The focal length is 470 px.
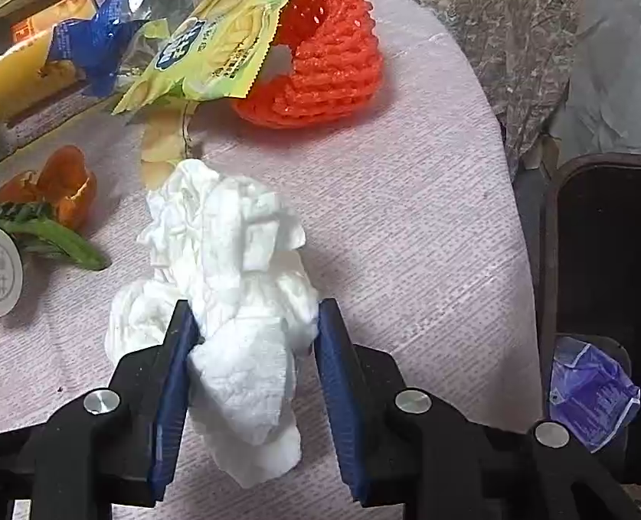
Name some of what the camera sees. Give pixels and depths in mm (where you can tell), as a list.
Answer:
- crumpled white tissue [232, 266]: 110 mm
- red foam net [317, 59]
- round table [408, 175]: 190 mm
- blue wrapper [593, 392]: 495 mm

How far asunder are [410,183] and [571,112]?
74.6cm

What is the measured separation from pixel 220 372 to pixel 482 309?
87mm

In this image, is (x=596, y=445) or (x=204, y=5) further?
(x=596, y=445)

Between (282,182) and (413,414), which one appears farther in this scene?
(282,182)

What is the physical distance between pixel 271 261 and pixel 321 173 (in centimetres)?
9.3

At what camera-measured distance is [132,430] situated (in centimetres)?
7.5

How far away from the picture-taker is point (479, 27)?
750 millimetres

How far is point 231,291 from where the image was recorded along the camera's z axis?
0.108 m

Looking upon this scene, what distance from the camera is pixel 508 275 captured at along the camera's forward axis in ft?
0.504

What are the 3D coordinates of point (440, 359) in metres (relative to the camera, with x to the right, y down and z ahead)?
(0.037, 0.031, 0.140)

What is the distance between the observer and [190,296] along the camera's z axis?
0.116 metres

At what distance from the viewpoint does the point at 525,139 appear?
929 mm

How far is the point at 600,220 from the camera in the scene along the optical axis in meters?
0.419

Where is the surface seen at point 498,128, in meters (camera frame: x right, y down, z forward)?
(0.083, -0.057, 0.199)

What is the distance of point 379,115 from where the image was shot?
0.217 m

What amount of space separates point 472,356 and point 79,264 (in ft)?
0.516

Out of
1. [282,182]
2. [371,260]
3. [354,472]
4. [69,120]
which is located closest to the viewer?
[354,472]
